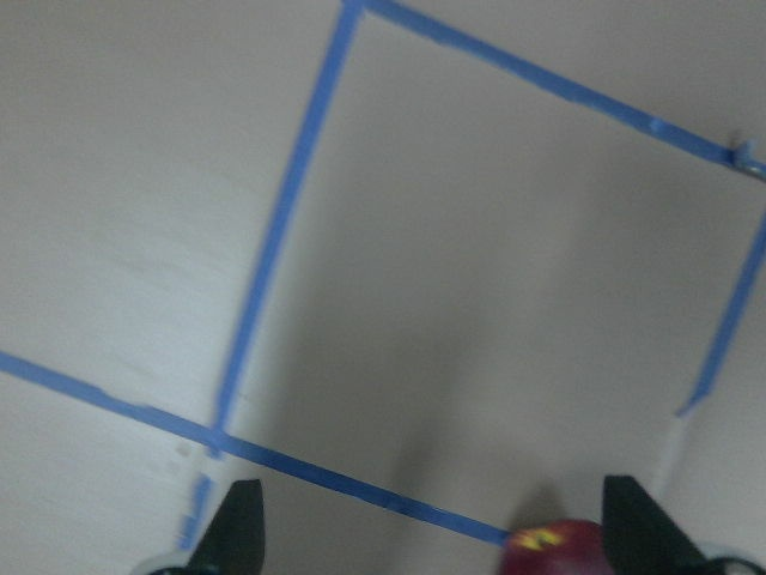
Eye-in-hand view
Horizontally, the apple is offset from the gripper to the right.
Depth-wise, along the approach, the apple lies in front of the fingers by 14.2 centimeters.
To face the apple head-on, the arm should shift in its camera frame down.
